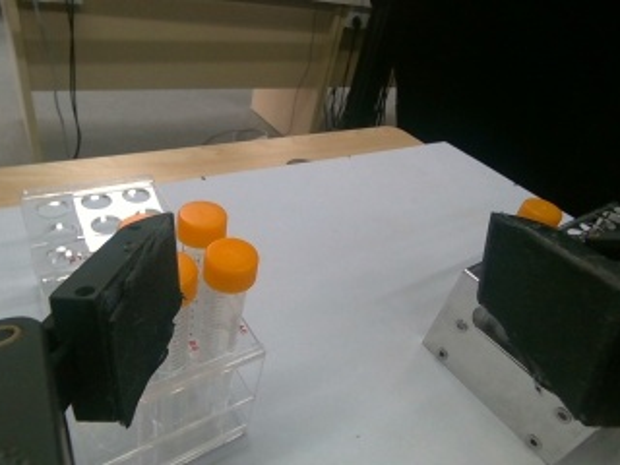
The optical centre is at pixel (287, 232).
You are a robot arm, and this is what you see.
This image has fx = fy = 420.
Query: With axes x right, y down, z forward, give the vector in mm that goes from the camera to the orange-capped tube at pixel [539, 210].
Result: (137, -12, 226)
